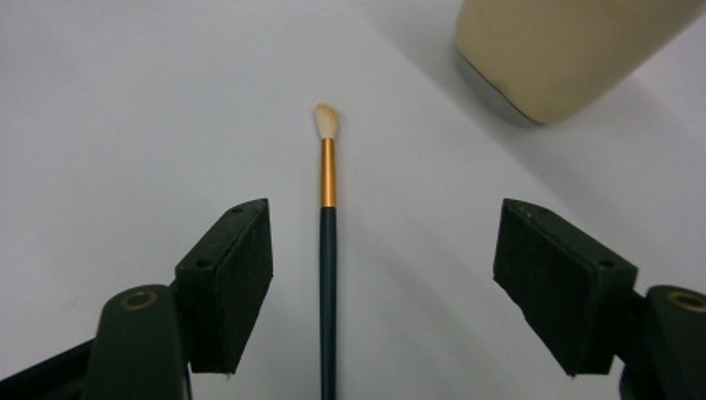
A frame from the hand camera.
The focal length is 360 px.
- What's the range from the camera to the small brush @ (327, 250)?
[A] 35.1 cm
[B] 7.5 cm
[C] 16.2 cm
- [C] 16.2 cm
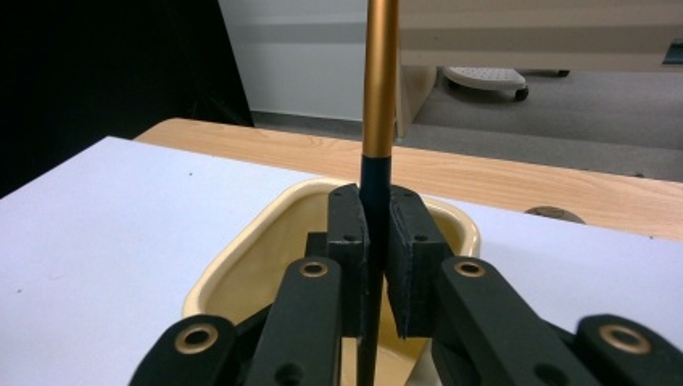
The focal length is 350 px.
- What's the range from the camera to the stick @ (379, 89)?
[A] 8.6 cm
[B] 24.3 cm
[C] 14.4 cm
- [A] 8.6 cm
